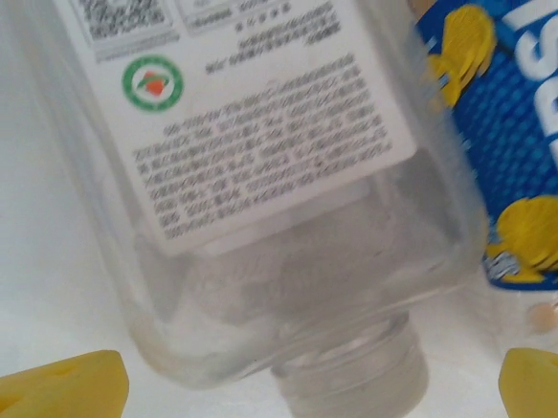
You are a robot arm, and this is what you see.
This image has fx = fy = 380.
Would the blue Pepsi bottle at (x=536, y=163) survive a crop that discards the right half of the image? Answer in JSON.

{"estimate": "no"}

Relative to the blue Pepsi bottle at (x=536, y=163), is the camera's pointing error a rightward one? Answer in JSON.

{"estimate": "no"}

